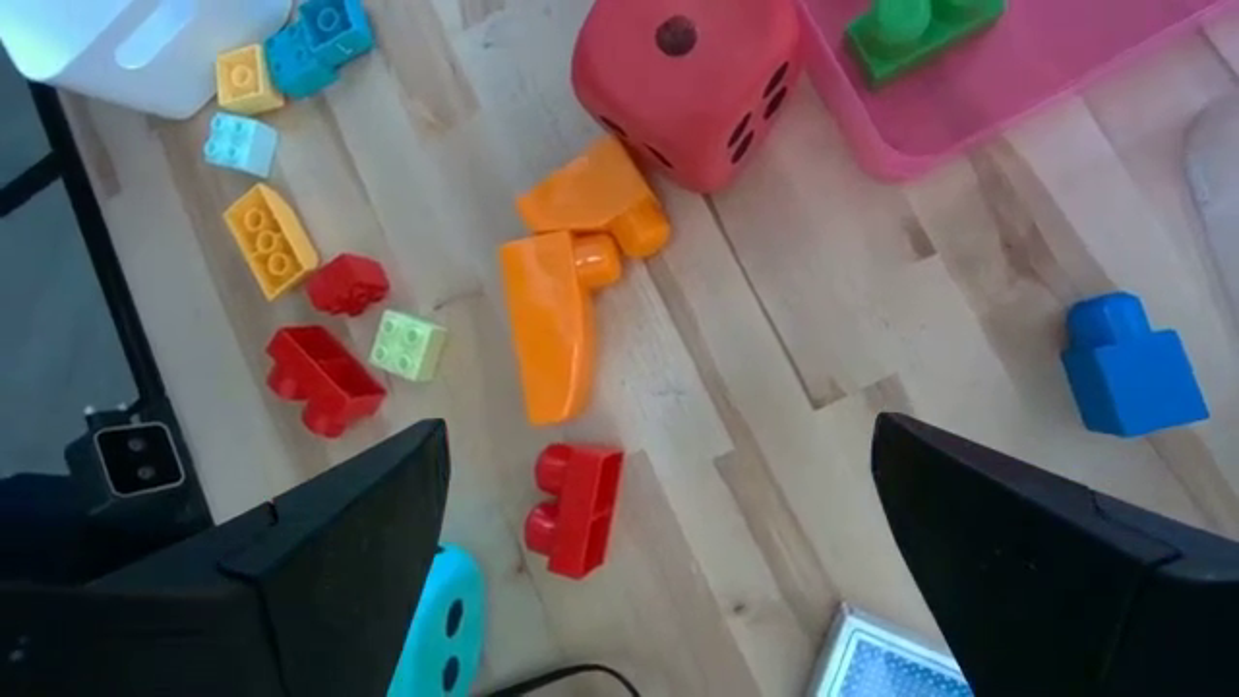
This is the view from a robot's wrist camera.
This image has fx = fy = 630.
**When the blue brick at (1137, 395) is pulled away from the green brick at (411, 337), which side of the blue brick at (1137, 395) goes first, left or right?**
Right.

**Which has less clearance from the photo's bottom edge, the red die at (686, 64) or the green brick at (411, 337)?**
The green brick.

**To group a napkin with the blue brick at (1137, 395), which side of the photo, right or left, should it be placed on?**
Right.

